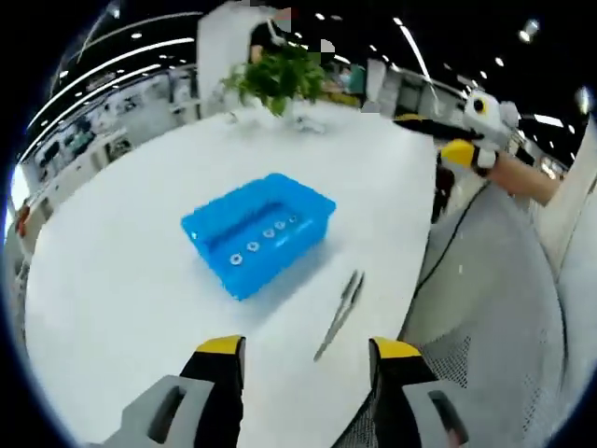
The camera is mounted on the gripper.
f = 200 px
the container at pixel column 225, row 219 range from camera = 9.8 inches
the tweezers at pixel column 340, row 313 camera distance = 8.0 inches
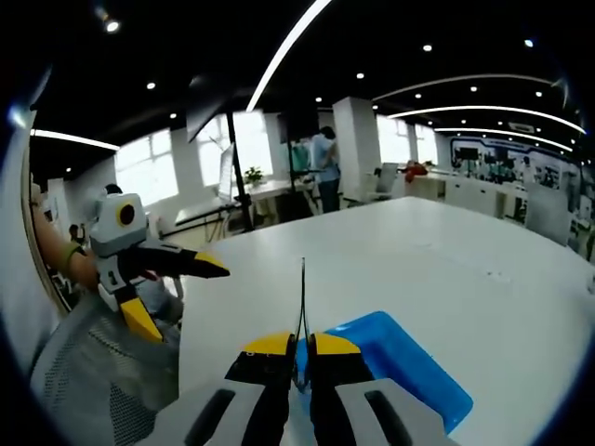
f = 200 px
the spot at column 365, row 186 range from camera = 128.1 inches
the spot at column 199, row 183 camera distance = 136.4 inches
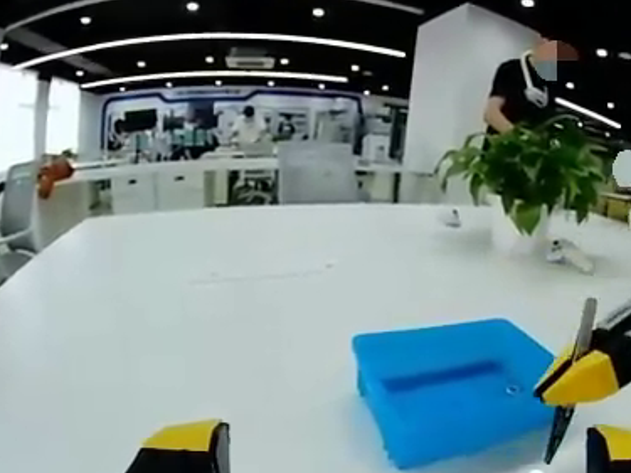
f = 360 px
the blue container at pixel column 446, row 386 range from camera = 11.6 inches
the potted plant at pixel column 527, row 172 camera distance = 22.8 inches
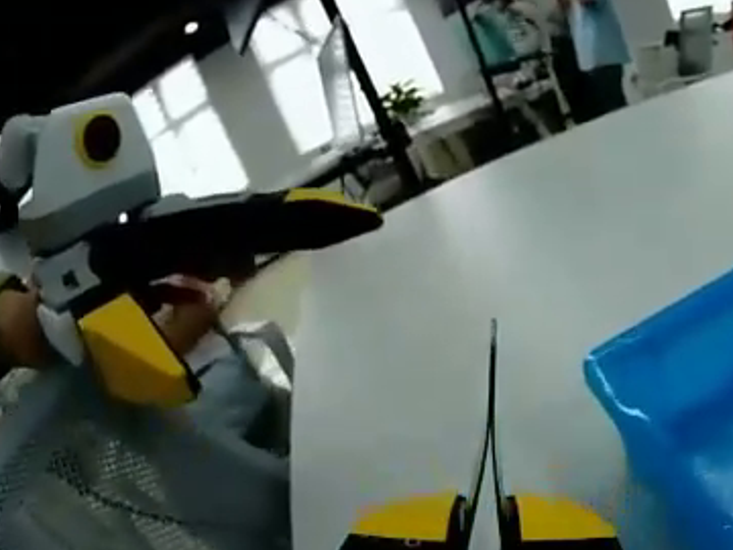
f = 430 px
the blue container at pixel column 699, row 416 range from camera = 5.0 inches
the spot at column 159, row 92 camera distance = 141.1 inches
